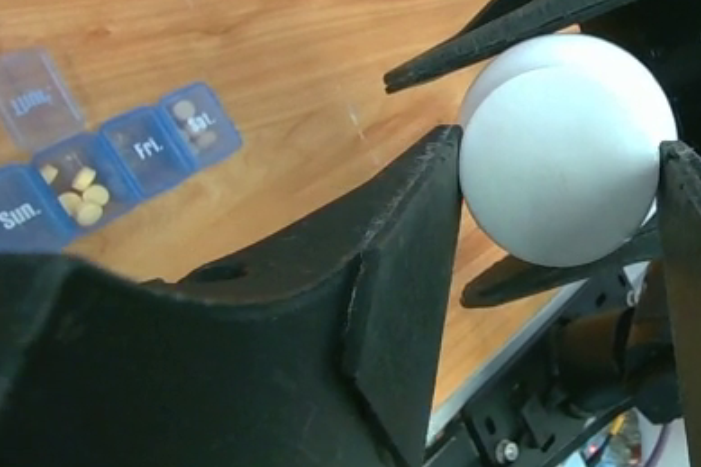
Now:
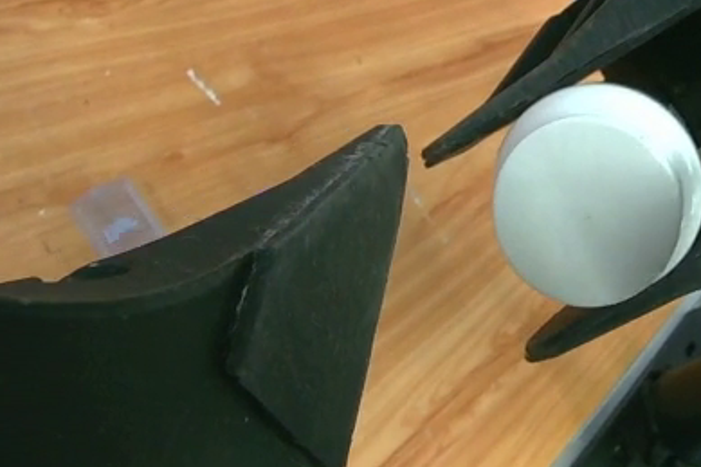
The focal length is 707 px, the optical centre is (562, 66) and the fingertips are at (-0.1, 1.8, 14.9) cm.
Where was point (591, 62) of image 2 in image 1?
[580, 11]
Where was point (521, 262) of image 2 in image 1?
[484, 213]
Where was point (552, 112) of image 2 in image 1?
[534, 59]
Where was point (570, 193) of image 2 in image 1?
[546, 149]
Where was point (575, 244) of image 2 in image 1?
[545, 202]
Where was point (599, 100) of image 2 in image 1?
[584, 53]
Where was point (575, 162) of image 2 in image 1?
[555, 116]
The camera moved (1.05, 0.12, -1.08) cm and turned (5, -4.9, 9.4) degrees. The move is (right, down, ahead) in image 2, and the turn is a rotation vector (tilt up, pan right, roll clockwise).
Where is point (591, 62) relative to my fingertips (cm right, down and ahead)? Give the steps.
In image 1: (580, 11)
Lens distortion: small
Without the rotation = (580, 11) rotated by (-5, 4.9, -9.4) degrees = (636, 65)
Shift in x = 636 − 591 = 45 px
Pixels from centre = 636 − 562 = 74 px
Depth = (focal length × move right − pixels from centre × move ahead) ÷ shift = (707 × 1.05 − 74 × (-1.08)) ÷ 45 = (742.35 − (-79.92)) ÷ 45 = 822.27 ÷ 45 = 18.3 cm
Right of the camera = (x − centre x) × depth ÷ focal length = (591 − 562) × 18.3 ÷ 707 = 0.8 cm
Down from the camera = (y − centre y) × depth ÷ focal length = (62 − 66) × 18.3 ÷ 707 = -0.1 cm
From the fingertips = (right, down, depth) − fingertips = (0.8, -0.1, 18.3) − (-0.1, 1.8, 14.9) = (0.9, -1.9, 3.4) cm
Would closing now pinch that exact spot? no
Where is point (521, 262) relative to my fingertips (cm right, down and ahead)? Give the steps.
In image 1: (484, 213)
Lens distortion: small
Without the rotation = (484, 213) rotated by (-5, 4.9, -9.4) degrees = (574, 284)
Shift in x = 574 − 521 = 53 px
Pixels from centre = 574 − 562 = 12 px
Depth = (focal length × move right − pixels from centre × move ahead) ÷ shift = (707 × 1.05 − 12 × (-1.08)) ÷ 53 = (742.35 − (-12.96)) ÷ 53 = 755.31 ÷ 53 = 14.3 cm
Right of the camera = (x − centre x) × depth ÷ focal length = (521 − 562) × 14.3 ÷ 707 = -0.8 cm
Down from the camera = (y − centre y) × depth ÷ focal length = (262 − 66) × 14.3 ÷ 707 = 4.0 cm
From the fingertips = (right, down, depth) − fingertips = (-0.8, 4.0, 14.3) − (-0.1, 1.8, 14.9) = (-0.7, 2.2, -0.6) cm
Would closing now pinch that exact spot? yes
